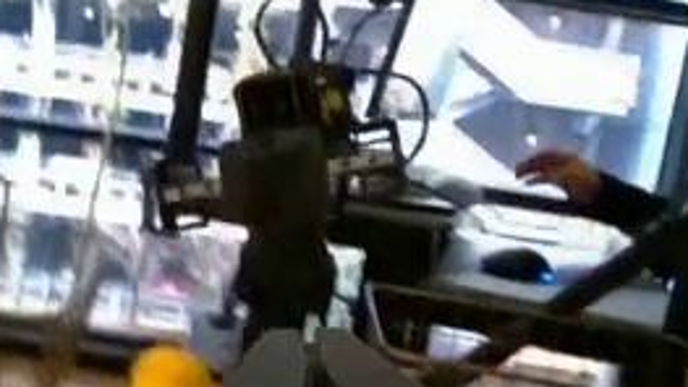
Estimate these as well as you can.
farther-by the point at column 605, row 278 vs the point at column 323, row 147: 21 cm
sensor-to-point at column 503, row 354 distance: 82 cm
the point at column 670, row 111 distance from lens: 361 cm
